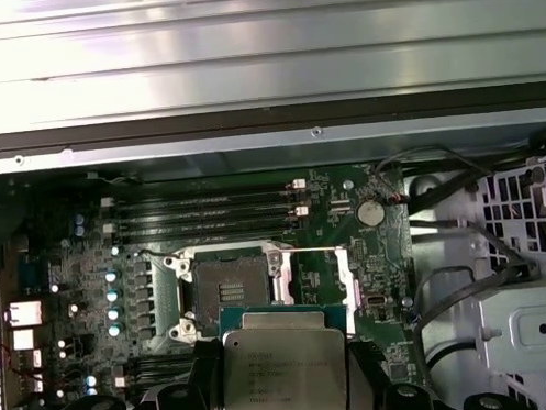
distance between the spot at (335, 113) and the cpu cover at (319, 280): 0.18 m
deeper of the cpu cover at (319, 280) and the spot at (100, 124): the cpu cover at (319, 280)
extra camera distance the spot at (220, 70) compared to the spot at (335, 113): 0.18 m
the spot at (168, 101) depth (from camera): 0.37 m
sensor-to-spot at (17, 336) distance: 0.31 m
